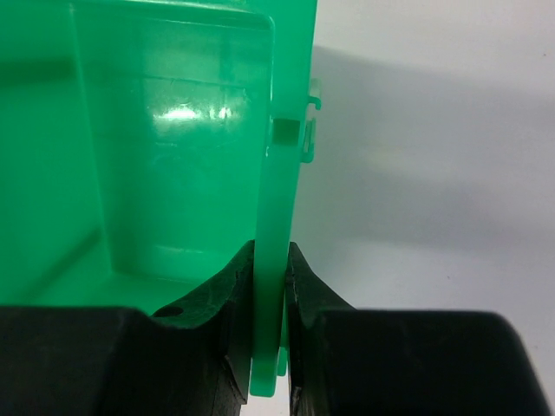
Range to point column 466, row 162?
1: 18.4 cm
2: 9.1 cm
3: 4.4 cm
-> 1
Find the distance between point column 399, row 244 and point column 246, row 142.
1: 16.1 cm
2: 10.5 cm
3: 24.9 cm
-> 2
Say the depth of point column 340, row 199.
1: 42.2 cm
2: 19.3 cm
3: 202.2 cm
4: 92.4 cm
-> 2
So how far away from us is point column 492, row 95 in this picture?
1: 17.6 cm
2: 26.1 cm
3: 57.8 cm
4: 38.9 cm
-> 1
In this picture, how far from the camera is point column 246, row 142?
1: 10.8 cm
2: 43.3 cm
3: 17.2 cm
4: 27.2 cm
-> 3
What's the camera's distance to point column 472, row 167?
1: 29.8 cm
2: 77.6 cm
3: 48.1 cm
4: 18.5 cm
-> 4
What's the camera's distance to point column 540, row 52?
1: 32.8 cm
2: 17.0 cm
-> 2
